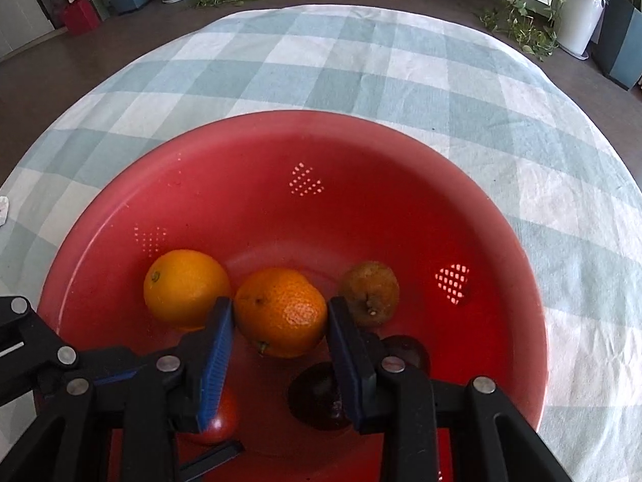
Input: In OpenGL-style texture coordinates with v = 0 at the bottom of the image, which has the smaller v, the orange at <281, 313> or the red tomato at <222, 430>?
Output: The red tomato
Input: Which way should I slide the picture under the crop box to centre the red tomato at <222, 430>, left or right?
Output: Right
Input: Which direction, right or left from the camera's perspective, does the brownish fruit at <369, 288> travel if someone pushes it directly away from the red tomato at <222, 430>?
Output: Right
